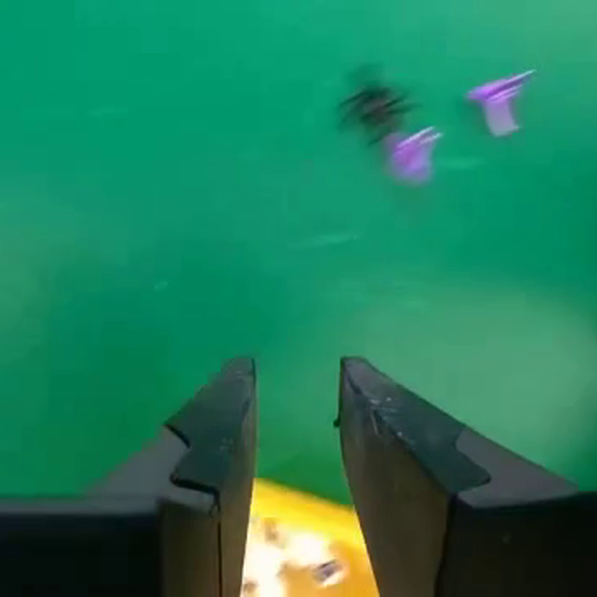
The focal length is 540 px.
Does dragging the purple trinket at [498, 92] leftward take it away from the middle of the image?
No
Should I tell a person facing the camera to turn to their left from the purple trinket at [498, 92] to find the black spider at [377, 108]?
No
